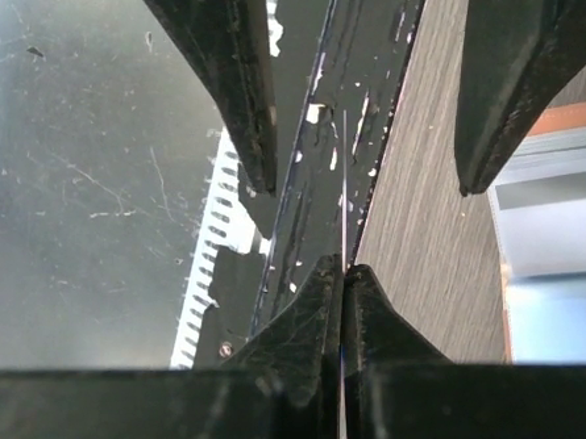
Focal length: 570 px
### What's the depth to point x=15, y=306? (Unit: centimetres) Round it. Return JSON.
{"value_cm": 58}

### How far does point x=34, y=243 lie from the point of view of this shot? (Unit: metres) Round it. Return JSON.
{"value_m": 0.55}

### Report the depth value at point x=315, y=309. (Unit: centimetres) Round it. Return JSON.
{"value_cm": 11}

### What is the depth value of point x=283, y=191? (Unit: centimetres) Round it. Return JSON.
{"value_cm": 38}

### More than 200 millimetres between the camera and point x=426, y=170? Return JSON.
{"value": true}

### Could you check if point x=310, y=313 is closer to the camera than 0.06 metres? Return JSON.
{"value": false}

